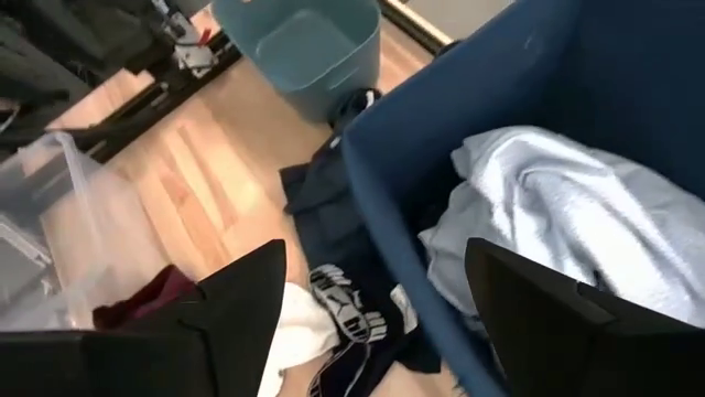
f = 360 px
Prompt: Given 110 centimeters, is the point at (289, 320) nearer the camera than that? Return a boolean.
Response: True

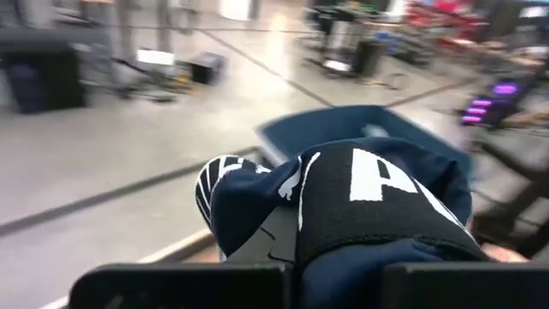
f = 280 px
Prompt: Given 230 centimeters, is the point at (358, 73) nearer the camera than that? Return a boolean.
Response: False

